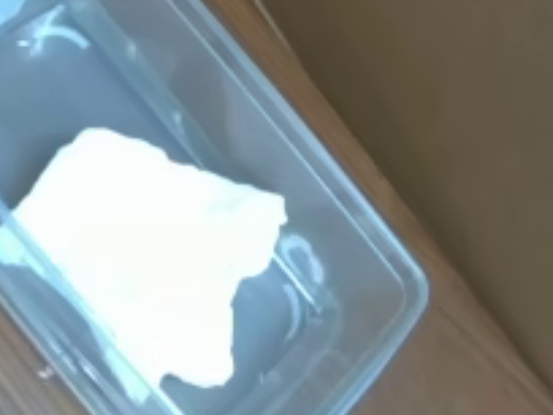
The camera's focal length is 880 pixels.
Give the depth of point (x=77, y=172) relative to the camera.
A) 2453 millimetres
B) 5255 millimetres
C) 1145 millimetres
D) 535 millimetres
D)
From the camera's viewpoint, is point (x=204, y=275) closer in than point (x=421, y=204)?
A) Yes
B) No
A)
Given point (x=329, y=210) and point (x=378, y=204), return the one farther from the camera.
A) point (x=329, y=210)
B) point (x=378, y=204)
B)
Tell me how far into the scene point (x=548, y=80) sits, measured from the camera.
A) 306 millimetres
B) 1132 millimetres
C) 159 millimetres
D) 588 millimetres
D)
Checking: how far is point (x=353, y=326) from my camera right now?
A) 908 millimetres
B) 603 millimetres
B)
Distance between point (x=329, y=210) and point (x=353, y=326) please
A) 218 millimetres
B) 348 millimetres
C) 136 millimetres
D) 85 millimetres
D)
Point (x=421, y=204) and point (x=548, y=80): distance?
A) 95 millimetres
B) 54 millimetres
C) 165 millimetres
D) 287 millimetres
C)
